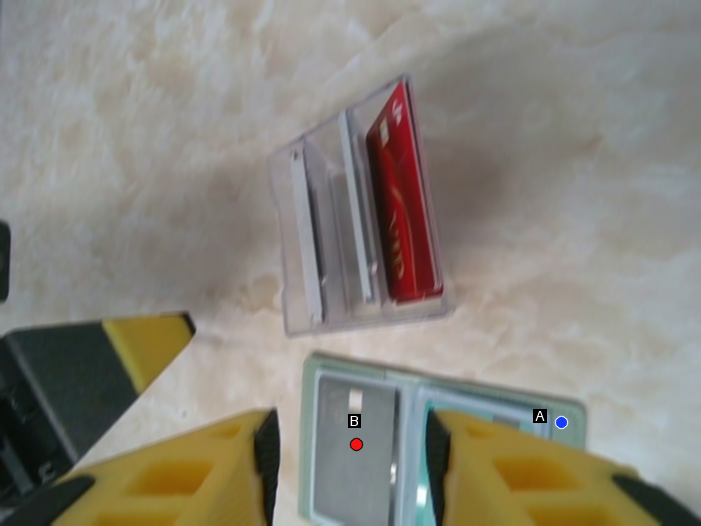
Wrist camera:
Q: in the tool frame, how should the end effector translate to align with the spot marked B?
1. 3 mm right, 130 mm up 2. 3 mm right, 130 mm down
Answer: 2
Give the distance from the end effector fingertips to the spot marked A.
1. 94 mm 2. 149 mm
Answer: 2
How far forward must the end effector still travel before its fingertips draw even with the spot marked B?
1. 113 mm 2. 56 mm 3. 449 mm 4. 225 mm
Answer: 1
